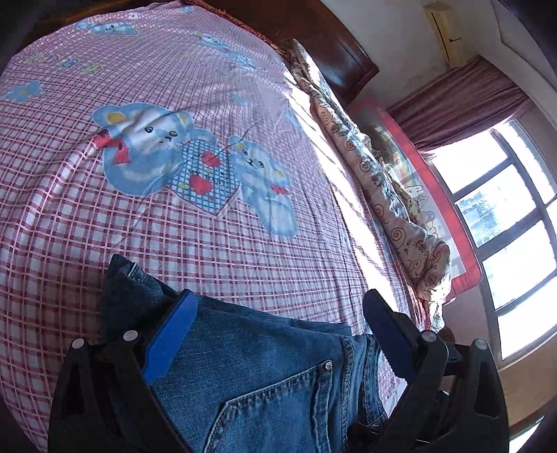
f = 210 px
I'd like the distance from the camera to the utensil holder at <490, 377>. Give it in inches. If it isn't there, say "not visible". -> not visible
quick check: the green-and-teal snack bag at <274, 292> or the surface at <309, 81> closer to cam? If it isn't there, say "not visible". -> not visible
